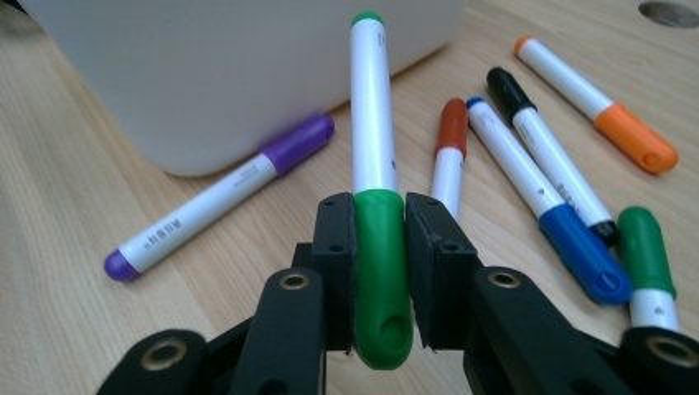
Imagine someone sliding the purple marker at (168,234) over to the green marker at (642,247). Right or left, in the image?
Right

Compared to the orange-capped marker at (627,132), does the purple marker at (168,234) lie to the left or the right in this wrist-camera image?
Left

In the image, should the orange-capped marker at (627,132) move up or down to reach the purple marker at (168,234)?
Down

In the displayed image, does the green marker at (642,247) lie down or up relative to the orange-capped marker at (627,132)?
Down

